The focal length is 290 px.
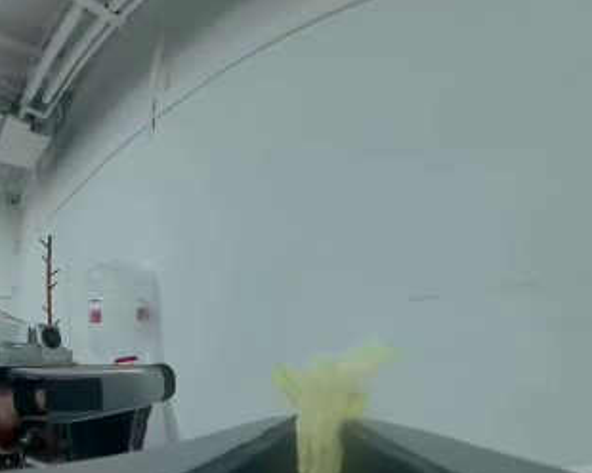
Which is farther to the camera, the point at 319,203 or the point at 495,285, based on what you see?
the point at 319,203

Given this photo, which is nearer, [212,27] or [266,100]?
[266,100]

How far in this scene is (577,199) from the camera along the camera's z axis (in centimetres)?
50.2

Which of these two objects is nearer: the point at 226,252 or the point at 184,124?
the point at 226,252

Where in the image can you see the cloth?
(327,452)

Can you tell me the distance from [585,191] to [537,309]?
0.31 m

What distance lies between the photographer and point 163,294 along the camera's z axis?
1.25 meters

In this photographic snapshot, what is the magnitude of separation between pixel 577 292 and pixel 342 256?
614 mm

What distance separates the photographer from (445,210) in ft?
2.24

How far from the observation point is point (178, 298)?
1.18 meters

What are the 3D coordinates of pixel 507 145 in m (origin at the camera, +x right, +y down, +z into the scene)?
(0.529, -0.248, 0.617)

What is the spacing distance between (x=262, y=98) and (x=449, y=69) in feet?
2.24

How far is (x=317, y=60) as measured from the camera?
98.9 cm

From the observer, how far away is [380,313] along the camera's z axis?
72.7cm

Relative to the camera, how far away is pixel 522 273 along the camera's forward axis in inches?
21.75

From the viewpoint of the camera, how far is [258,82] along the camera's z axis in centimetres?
112.9

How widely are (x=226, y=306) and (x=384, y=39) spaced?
42.67 inches

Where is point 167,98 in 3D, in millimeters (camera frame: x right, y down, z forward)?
(-713, -767, 1495)
